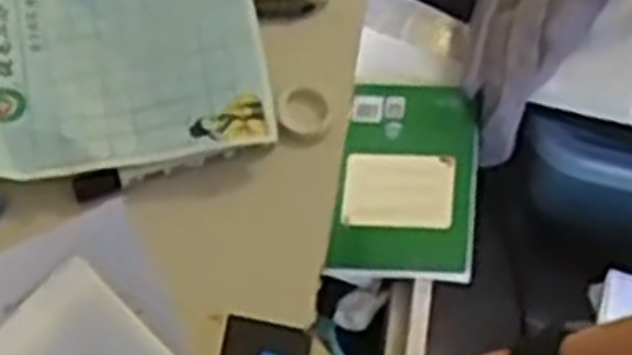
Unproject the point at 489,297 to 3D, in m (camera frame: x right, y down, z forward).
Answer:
(0.229, 0.159, 1.566)

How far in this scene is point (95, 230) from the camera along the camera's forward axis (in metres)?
0.583

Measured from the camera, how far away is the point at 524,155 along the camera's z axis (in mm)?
1409

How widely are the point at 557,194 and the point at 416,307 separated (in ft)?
0.854

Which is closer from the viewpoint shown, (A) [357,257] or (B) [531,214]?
(A) [357,257]

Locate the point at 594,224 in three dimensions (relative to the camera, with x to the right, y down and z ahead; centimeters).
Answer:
(34.3, 5.7, 147.1)

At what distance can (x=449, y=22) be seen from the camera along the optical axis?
1.412 m

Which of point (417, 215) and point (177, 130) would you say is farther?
point (417, 215)

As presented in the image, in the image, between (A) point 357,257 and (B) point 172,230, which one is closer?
(B) point 172,230

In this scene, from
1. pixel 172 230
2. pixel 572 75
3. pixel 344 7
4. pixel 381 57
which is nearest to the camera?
pixel 172 230

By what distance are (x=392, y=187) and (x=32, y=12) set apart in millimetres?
599

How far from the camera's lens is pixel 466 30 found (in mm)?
1416

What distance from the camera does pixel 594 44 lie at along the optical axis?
1.258 meters

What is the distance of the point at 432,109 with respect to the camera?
1.347 meters

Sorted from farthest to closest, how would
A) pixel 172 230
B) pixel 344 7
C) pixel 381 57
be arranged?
1. pixel 381 57
2. pixel 344 7
3. pixel 172 230

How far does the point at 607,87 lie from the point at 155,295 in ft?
2.559

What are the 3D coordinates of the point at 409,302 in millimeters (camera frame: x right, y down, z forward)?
(104, 140, 1316)

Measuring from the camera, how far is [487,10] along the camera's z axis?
1.393m

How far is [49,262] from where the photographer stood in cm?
58.6

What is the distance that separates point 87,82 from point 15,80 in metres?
0.050

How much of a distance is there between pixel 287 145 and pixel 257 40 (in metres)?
0.076

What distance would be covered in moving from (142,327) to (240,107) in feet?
0.749

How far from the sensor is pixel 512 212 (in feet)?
4.926
